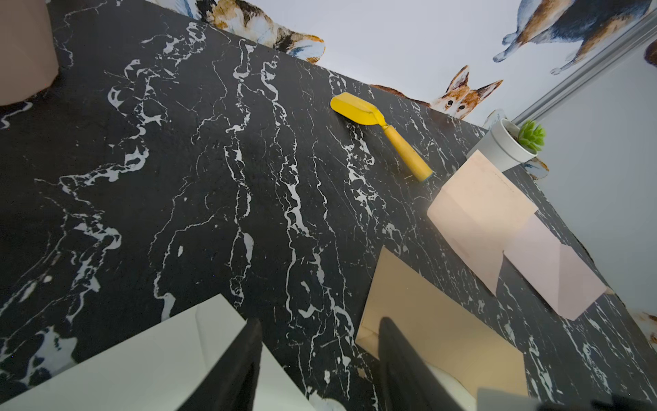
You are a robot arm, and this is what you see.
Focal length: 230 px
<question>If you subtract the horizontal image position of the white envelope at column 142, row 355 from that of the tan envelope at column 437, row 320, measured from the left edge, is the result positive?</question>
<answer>yes</answer>
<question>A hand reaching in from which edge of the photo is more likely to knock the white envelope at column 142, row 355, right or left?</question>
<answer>left</answer>
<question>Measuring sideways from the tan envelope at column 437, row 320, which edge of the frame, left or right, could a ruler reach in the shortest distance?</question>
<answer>right</answer>
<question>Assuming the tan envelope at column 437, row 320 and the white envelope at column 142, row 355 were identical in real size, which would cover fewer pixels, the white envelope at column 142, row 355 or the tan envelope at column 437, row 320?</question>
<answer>the tan envelope</answer>
